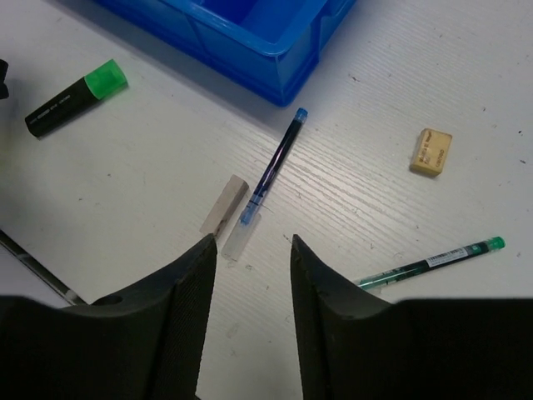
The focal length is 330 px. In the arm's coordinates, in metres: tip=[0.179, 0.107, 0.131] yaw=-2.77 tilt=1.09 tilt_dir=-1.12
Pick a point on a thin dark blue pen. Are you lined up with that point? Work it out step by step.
Thin dark blue pen: pixel (252, 207)
Spot straight below the gripper: (279, 254)
Gap right in the picture ≈ -0.022 m
Gap up in the picture ≈ 0.039 m
Picture right, in the arm's axes = (cos(yaw), sin(yaw)) = (cos(-2.77), sin(-2.77)) = (-0.932, -0.363)
Picture up, in the arm's axes = (-sin(yaw), cos(yaw)) = (0.363, -0.932)
Move = gap right × picture right + gap up × picture up = -0.022 × (-0.932, -0.363) + 0.039 × (0.363, -0.932) = (0.035, -0.028) m
Goal = tip + move = (0.179, 0.107) + (0.035, -0.028) = (0.214, 0.079) m
Distance to move = √(0.035² + (-0.028)²) = 0.045 m
Lined up (within 0.02 m)? 0.045 ≥ 0.02, so no
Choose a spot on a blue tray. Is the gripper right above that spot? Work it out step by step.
Blue tray: pixel (265, 43)
Spot straight below the gripper: (279, 254)
Gap right in the picture ≈ -0.001 m
Gap up in the picture ≈ 0.131 m
Picture right, in the arm's axes = (cos(yaw), sin(yaw)) = (cos(-2.77), sin(-2.77)) = (-0.932, -0.363)
Picture up, in the arm's axes = (-sin(yaw), cos(yaw)) = (0.363, -0.932)
Move = gap right × picture right + gap up × picture up = -0.001 × (-0.932, -0.363) + 0.131 × (0.363, -0.932) = (0.048, -0.122) m
Goal = tip + move = (0.179, 0.107) + (0.048, -0.122) = (0.227, -0.015) m
Distance to move = √(0.048² + (-0.122)²) = 0.131 m
Lined up (within 0.02 m)? 0.131 ≥ 0.02, so no
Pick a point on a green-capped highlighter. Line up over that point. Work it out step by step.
Green-capped highlighter: pixel (106, 79)
Spot straight below the gripper: (279, 254)
Gap right in the picture ≈ -0.162 m
Gap up in the picture ≈ 0.162 m
Picture right, in the arm's axes = (cos(yaw), sin(yaw)) = (cos(-2.77), sin(-2.77)) = (-0.932, -0.363)
Picture up, in the arm's axes = (-sin(yaw), cos(yaw)) = (0.363, -0.932)
Move = gap right × picture right + gap up × picture up = -0.162 × (-0.932, -0.363) + 0.162 × (0.363, -0.932) = (0.210, -0.092) m
Goal = tip + move = (0.179, 0.107) + (0.210, -0.092) = (0.389, 0.015) m
Distance to move = √(0.210² + (-0.092)²) = 0.229 m
Lined up before moving (within 0.02 m)? 0.229 ≥ 0.02, so no
